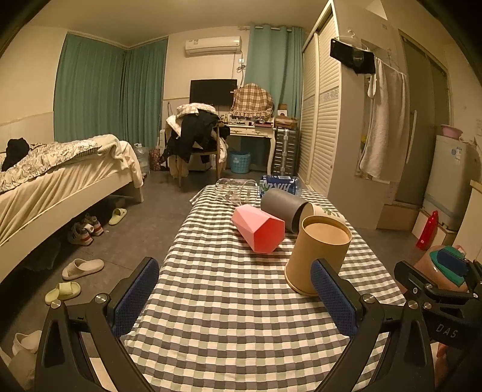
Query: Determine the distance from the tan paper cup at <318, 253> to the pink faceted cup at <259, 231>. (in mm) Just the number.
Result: 104
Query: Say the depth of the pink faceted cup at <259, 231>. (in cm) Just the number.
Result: 28.4
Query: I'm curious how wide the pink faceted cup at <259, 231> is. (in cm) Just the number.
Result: 5.9
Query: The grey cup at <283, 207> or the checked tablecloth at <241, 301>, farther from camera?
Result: grey cup
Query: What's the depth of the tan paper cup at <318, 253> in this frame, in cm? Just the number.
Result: 20.2
